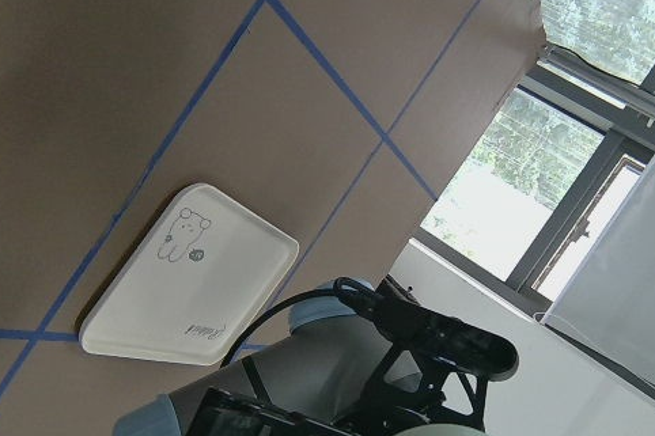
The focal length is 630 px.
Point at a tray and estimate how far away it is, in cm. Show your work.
Pixel: (190, 281)
Endpoints: (141, 359), (250, 211)
Size in pixels = sqrt((250 - 141)**2 + (359 - 211)**2) = 184 px
Physical size ~ 22.4 cm
Distance = focal length * physical size / size in pixels = 630 * 22.4 / 184 = 76.7 cm
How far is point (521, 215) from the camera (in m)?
2.708
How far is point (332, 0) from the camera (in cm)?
68.4
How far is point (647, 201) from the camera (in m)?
2.470
